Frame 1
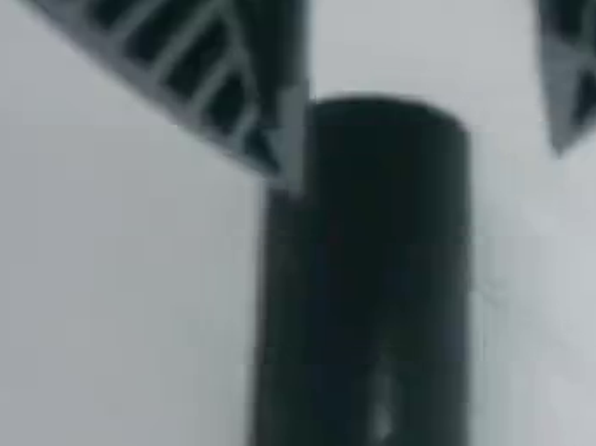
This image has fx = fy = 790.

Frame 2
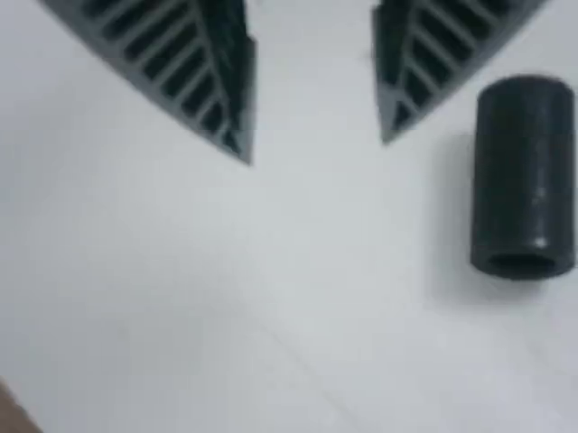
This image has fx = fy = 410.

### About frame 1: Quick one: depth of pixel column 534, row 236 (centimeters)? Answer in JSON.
{"estimate_cm": 15.5}

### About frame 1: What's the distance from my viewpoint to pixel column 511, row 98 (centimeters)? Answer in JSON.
{"estimate_cm": 15.4}

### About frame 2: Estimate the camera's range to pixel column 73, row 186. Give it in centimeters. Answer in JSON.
{"estimate_cm": 17.6}

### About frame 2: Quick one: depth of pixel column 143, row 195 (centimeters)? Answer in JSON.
{"estimate_cm": 17.9}

